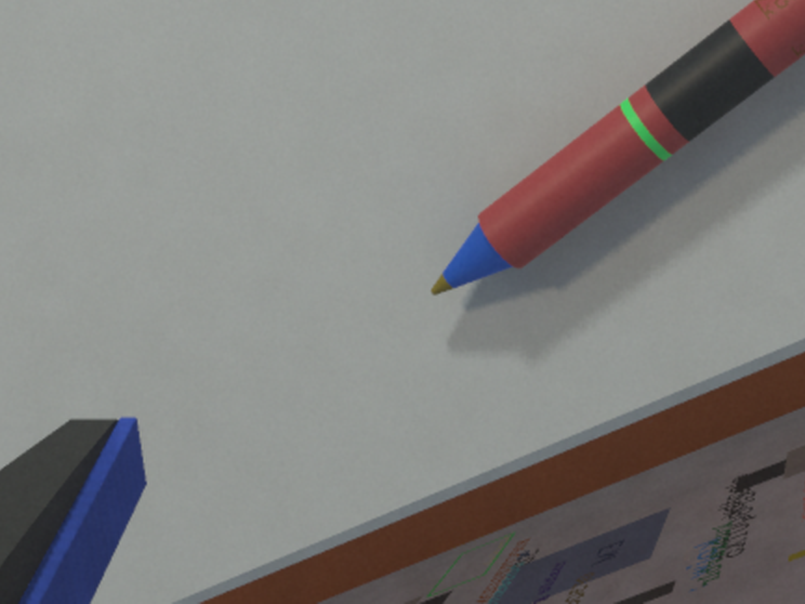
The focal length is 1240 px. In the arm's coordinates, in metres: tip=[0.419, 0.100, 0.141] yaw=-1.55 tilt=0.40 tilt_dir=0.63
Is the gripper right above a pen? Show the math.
Pen: pixel (785, 23)
Spot straight below the gripper: (628, 340)
Offset right in the picture ≈ 0.022 m
Offset up in the picture ≈ 0.043 m
Picture right, in the arm's axes = (cos(yaw), sin(yaw)) = (cos(-1.55), sin(-1.55)) = (0.021, -1.000)
Picture up, in the arm's axes = (-sin(yaw), cos(yaw)) = (1.000, 0.021)
Move = offset right * picture right + offset up * picture up = 0.022 * (0.021, -1.000) + 0.043 * (1.000, 0.021) = (0.043, -0.021) m
New position = tip + move = (0.419, 0.100) + (0.043, -0.021) = (0.462, 0.079) m
Distance to move = sqrt(0.043^2 + (-0.021)^2) = 0.048 m
Lined up (within 0.02 m)? 0.048 >= 0.02, so no
